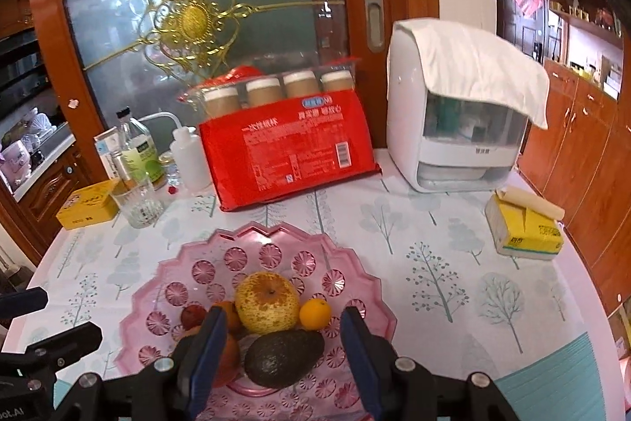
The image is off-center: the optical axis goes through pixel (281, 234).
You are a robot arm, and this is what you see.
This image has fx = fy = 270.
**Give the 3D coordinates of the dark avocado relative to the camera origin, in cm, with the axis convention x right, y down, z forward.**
-0.4, 10.6, 22.7

